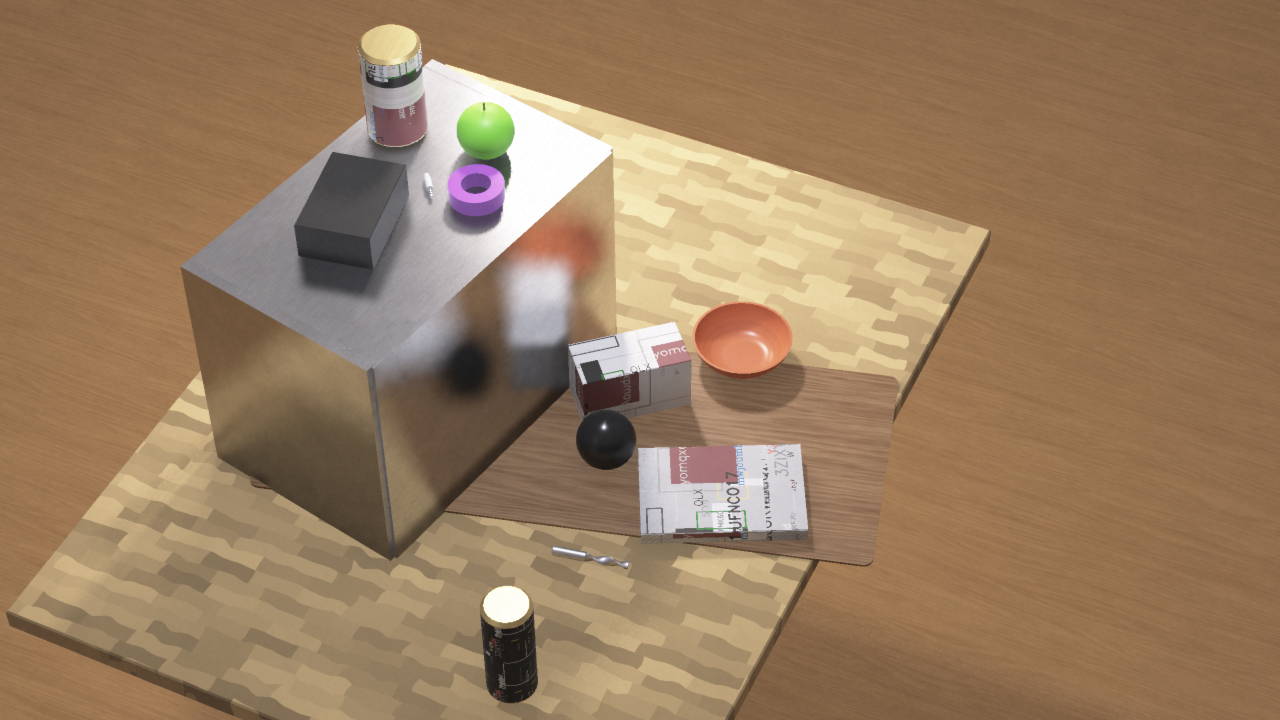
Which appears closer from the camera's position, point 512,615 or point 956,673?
point 512,615

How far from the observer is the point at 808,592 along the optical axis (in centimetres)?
368.2

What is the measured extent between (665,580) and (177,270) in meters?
1.697

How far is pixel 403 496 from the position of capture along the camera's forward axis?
266.8 cm

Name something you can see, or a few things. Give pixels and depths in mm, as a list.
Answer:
- can (509, 644): 2509 mm

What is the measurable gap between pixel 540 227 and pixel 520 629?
17.17 inches

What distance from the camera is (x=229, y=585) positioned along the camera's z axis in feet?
8.839

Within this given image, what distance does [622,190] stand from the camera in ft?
10.216

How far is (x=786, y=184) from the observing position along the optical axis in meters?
3.119

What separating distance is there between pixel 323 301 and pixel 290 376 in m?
0.092

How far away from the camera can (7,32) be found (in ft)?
15.008

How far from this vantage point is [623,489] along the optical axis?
277.8cm

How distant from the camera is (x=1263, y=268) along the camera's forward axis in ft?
13.564

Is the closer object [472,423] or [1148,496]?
[472,423]

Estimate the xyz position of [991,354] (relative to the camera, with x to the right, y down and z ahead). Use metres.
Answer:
(0.556, -0.009, 4.006)

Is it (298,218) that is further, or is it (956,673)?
(956,673)

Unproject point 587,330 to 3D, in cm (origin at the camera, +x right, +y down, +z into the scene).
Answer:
(-5.9, -3.3, 285.7)

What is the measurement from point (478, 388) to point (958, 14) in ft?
7.005
